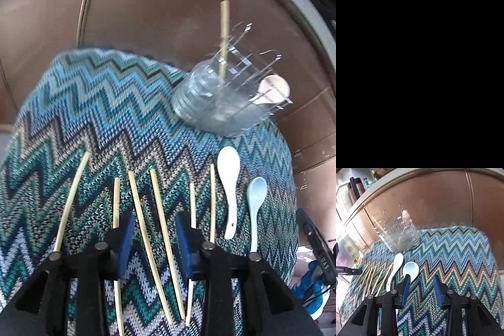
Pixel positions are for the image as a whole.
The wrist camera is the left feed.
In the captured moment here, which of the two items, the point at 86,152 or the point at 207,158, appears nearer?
the point at 86,152

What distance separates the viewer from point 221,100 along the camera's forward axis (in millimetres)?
176

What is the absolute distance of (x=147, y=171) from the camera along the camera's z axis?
18.3 centimetres

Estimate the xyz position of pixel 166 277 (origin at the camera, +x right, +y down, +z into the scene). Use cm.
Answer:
(0.0, 12.2, 14.8)

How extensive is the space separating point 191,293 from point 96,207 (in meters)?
0.154

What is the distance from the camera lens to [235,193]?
23.1cm

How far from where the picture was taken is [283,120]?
401 mm

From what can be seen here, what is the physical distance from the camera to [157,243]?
15.9 centimetres

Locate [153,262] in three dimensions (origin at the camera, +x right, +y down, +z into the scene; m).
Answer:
(-0.014, 0.100, 0.147)

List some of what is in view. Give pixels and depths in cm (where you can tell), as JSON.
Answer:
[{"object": "zigzag knitted cloth", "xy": [95, 109], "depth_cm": 17.8}, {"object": "pale blue spoon", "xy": [255, 204], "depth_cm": 23.4}, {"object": "white spoon", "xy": [228, 191], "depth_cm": 21.6}, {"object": "clear holder", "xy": [222, 103]}]

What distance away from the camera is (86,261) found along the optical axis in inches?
2.30

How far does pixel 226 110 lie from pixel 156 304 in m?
0.256

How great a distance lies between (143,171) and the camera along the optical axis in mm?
180

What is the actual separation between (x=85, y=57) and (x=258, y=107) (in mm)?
289

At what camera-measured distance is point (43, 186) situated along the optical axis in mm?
125

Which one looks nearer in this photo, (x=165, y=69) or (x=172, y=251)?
(x=172, y=251)

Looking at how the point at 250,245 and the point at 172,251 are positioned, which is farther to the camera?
the point at 250,245

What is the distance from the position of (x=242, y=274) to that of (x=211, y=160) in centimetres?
18.1
